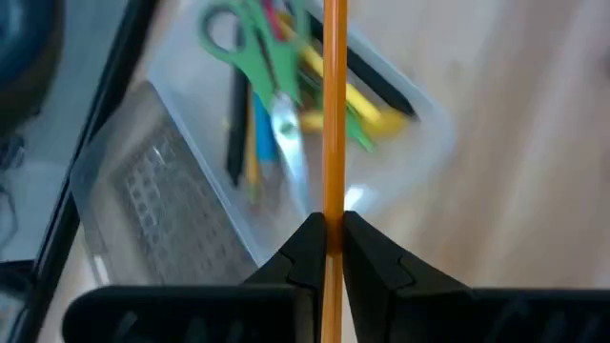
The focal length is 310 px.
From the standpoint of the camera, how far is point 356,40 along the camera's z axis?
0.213 metres

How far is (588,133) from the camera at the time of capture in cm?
15.2

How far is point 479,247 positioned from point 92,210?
31.5 centimetres

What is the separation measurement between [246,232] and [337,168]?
0.342 feet

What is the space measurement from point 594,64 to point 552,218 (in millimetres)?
81

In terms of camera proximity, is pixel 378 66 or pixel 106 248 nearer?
pixel 378 66

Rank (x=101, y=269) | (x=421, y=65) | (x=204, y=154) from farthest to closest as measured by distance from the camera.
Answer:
(x=101, y=269)
(x=204, y=154)
(x=421, y=65)

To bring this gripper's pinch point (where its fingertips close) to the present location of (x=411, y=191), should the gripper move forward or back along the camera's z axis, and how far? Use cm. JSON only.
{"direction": "forward", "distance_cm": 7.5}

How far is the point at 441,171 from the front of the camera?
17.9cm

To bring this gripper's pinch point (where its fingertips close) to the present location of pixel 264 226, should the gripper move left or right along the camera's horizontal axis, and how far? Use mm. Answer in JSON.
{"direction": "left", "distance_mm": 37}

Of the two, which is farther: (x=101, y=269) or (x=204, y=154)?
(x=101, y=269)

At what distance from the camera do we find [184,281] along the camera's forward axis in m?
0.249

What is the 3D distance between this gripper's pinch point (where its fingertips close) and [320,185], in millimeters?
97

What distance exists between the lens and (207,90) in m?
0.263

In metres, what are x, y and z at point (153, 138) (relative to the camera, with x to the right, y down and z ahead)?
(-0.144, -0.034, 0.289)

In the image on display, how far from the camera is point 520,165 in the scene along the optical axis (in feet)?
0.532

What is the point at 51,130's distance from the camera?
37.5 cm

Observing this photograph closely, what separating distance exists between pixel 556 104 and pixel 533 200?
0.169 feet

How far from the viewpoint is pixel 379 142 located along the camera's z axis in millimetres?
195

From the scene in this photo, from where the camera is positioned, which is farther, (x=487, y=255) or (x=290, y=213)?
(x=290, y=213)

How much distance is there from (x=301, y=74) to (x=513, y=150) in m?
0.130

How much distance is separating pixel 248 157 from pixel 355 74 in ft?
0.291

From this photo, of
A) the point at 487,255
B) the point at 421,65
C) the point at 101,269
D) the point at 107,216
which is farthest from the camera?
the point at 107,216

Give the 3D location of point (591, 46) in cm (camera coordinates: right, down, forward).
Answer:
(14.5, -6.6, 15.6)

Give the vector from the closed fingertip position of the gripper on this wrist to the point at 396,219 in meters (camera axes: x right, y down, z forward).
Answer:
(0.043, 0.008, 0.077)

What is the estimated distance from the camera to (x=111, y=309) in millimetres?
35

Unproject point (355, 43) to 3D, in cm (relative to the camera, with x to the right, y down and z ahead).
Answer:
(3.4, -9.1, 21.2)
